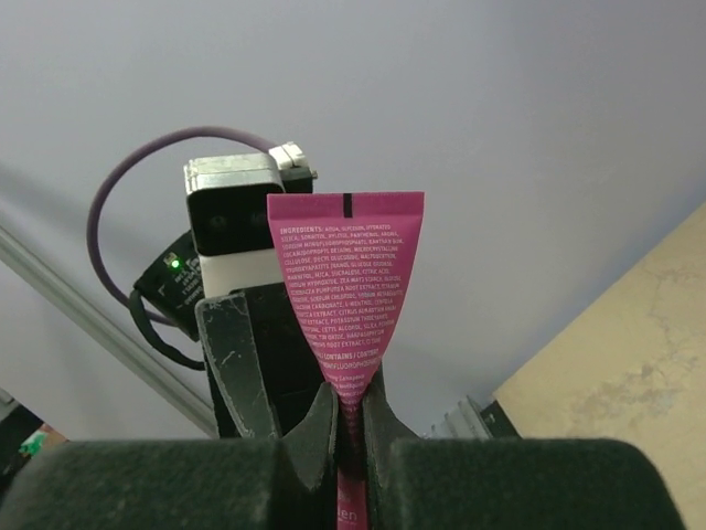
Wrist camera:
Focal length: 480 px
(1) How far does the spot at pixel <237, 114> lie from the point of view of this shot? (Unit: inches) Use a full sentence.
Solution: The range from the camera to the spot at pixel <237, 114> is 26.6 inches.
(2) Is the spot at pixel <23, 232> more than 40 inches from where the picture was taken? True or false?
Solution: false
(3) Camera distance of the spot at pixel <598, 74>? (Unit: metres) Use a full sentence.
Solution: The depth of the spot at pixel <598, 74> is 0.672 metres.
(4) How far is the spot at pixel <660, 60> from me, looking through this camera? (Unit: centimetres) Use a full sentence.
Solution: In this image, the depth of the spot at pixel <660, 60> is roughly 67.0 centimetres.
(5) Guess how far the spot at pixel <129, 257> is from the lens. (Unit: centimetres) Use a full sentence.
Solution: The camera sees the spot at pixel <129, 257> at a depth of 72.3 centimetres.
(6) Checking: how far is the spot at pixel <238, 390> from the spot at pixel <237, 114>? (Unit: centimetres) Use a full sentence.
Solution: The spot at pixel <238, 390> and the spot at pixel <237, 114> are 56.9 centimetres apart.
